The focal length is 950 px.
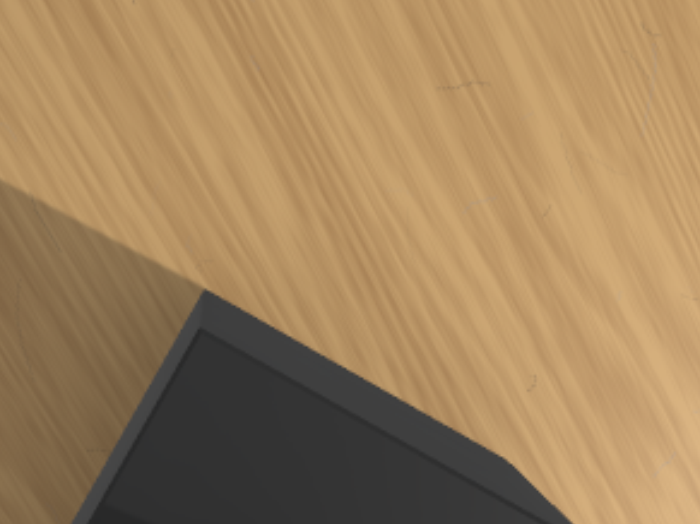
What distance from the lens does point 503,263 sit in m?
0.227

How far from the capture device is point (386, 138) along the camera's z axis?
0.220 m

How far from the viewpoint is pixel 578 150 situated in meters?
0.227

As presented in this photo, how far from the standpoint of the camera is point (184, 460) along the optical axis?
159 mm

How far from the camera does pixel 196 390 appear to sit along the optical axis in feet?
0.520

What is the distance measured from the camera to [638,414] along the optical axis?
234mm
